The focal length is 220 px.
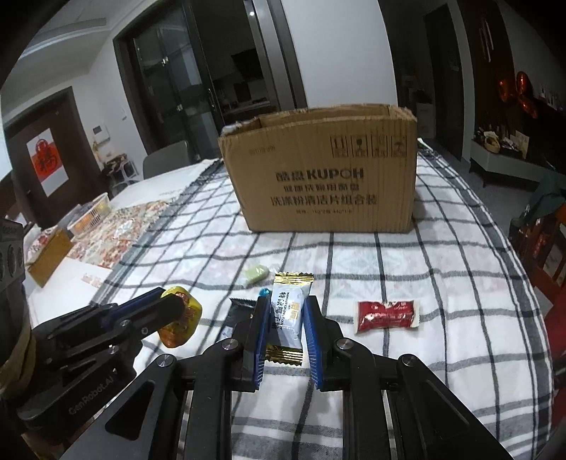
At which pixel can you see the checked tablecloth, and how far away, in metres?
(425, 276), 0.205 metres

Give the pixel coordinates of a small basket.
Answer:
(92, 212)

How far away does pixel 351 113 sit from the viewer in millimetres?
292

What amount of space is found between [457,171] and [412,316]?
2519 mm

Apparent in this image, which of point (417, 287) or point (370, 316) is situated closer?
point (370, 316)

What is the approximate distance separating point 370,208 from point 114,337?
27.3 centimetres

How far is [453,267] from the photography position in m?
0.20

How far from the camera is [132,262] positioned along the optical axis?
0.36 meters

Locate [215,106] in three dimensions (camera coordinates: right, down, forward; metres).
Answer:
(-0.553, -1.073, 1.394)

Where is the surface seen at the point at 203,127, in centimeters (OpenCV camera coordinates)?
(-69.5, -97.9, 155.8)

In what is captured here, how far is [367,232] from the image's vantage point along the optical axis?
0.917 feet

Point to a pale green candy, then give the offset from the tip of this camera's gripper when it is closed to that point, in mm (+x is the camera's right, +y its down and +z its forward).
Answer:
(256,274), offset (-36, 0, 126)

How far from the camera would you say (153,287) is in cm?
29.0

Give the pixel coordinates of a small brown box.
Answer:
(50,258)

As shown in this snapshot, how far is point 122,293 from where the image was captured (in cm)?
29.4

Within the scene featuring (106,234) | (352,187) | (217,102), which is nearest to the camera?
(352,187)

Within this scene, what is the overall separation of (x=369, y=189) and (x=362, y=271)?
9.3 cm

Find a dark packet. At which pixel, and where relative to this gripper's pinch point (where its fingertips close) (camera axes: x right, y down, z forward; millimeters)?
(237, 315), offset (-52, 38, 86)

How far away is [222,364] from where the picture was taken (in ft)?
0.22

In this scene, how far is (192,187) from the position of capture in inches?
23.08

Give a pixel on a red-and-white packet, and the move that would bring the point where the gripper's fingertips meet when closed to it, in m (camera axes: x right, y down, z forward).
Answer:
(386, 315), offset (0.087, 0.026, 0.041)

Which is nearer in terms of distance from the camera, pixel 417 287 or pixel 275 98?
pixel 417 287

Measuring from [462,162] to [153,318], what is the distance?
9.912 ft
